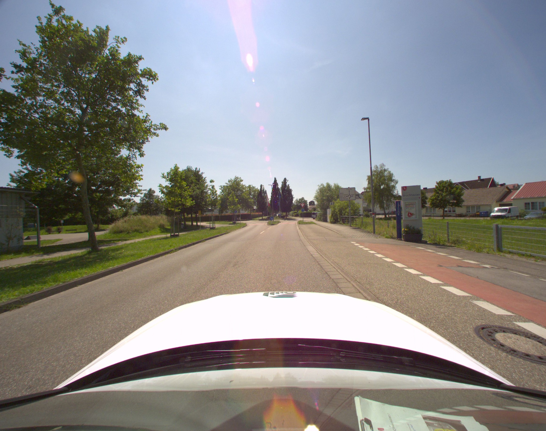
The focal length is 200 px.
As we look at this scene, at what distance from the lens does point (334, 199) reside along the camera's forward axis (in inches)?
1355

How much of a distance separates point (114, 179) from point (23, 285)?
17.6 meters

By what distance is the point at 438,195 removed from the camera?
42191 millimetres

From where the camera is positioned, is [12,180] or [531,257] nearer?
[531,257]

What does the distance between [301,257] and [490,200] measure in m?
59.5

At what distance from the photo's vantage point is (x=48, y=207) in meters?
17.4

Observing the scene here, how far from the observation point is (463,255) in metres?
7.83

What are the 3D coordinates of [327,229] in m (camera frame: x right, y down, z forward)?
(4.86, 1.42, 19.64)

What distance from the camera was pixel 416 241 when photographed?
37.8 ft

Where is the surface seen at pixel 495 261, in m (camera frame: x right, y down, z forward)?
(7.25, 1.54, 6.77)

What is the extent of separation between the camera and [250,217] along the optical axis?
2969 inches

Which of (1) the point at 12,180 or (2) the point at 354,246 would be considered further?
(1) the point at 12,180

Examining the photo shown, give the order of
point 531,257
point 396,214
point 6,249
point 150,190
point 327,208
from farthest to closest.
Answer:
point 150,190
point 327,208
point 6,249
point 396,214
point 531,257

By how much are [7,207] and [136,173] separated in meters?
9.86

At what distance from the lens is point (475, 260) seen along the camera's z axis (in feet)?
22.8

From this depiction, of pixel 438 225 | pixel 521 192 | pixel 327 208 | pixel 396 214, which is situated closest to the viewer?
pixel 396 214

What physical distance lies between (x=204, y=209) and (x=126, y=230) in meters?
13.4

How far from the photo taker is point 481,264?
248 inches

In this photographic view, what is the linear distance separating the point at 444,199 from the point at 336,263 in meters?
47.9

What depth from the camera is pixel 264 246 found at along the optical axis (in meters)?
10.0

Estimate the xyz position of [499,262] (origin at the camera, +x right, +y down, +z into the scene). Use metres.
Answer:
(7.18, 1.54, 6.59)

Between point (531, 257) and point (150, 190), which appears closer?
point (531, 257)

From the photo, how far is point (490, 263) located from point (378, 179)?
1897 inches
